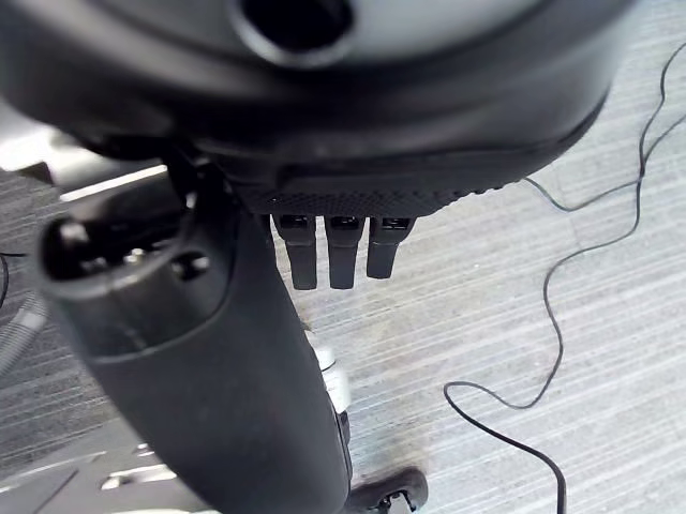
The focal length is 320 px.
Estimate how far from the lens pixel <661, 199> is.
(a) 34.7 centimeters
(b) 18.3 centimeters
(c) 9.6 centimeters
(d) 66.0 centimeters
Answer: d
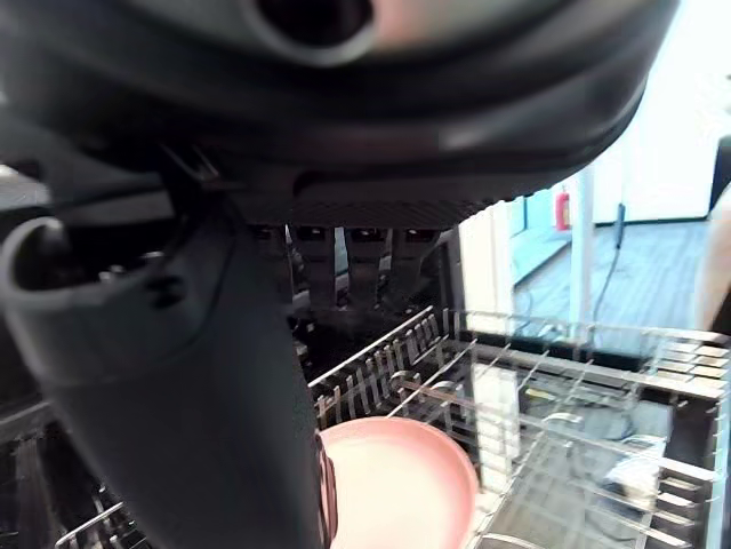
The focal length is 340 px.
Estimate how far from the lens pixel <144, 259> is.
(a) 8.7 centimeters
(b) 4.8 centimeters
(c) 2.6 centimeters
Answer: b
